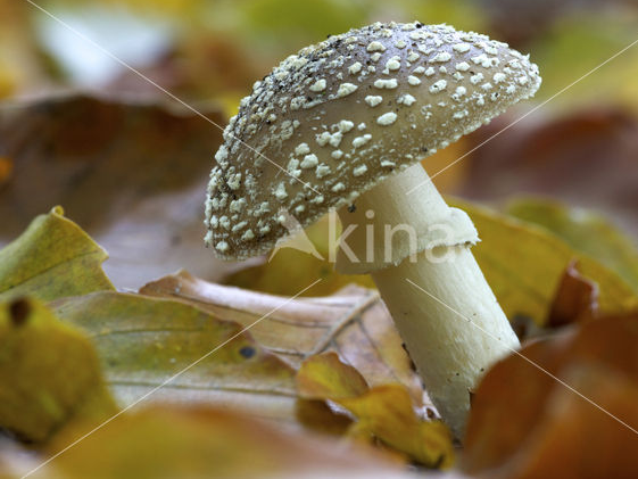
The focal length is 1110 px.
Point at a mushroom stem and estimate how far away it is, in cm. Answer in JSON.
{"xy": [428, 287], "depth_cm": 25.1}
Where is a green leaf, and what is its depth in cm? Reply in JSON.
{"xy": [179, 346], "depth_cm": 22.4}
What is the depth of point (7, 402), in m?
0.21
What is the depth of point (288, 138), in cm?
22.4
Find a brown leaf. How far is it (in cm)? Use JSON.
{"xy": [306, 324], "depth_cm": 27.1}
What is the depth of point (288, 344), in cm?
26.3
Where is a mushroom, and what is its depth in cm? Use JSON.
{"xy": [379, 180], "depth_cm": 22.0}
